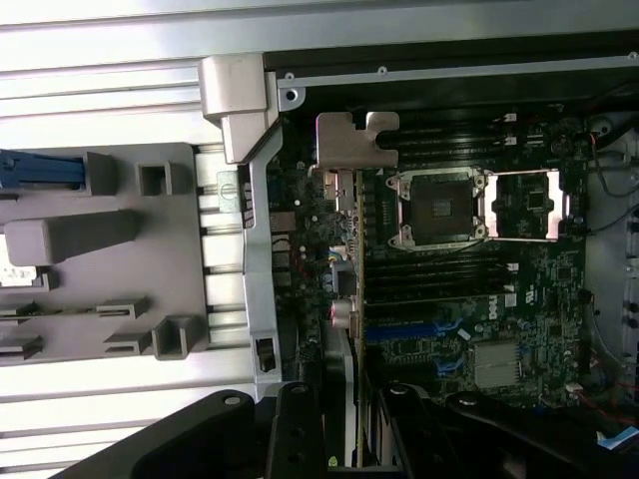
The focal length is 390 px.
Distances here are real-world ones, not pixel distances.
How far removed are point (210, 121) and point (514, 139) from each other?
0.874ft

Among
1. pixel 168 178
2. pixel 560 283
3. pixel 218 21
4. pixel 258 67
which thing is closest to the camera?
pixel 258 67

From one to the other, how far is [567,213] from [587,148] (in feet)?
0.31

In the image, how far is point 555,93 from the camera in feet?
1.01

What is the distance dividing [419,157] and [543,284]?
0.18 m

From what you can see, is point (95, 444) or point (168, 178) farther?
point (95, 444)

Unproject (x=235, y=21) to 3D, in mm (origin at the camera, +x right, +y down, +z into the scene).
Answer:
(-77, -207, 361)

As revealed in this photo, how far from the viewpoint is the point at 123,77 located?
36.6cm

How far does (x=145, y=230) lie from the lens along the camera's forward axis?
1.250 ft

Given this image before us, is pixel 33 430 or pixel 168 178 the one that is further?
pixel 33 430

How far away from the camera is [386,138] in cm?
35.9

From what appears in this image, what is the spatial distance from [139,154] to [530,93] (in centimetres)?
34.2

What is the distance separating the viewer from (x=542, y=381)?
1.309ft

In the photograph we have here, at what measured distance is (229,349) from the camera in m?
0.40

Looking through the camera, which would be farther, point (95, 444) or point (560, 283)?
point (95, 444)

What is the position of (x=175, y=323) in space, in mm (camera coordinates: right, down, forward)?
(-140, 78, 384)

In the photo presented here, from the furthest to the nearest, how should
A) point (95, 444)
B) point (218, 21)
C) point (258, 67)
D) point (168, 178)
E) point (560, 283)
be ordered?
1. point (95, 444)
2. point (560, 283)
3. point (218, 21)
4. point (168, 178)
5. point (258, 67)

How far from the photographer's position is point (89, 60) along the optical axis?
363 millimetres

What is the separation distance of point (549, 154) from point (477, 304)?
15.8 cm

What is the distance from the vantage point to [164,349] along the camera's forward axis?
36.5cm

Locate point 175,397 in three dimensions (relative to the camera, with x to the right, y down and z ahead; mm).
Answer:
(-149, 159, 406)

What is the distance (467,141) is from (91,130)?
0.35 metres

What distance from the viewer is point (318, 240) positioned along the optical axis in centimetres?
37.2
